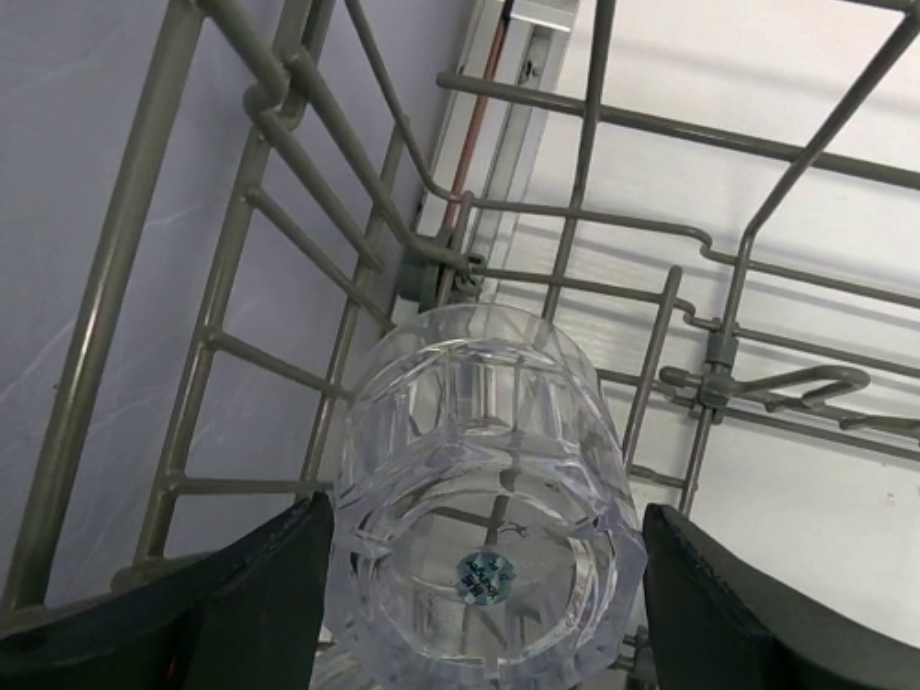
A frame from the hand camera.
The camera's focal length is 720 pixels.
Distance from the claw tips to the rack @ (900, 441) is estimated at 7.8 inches.
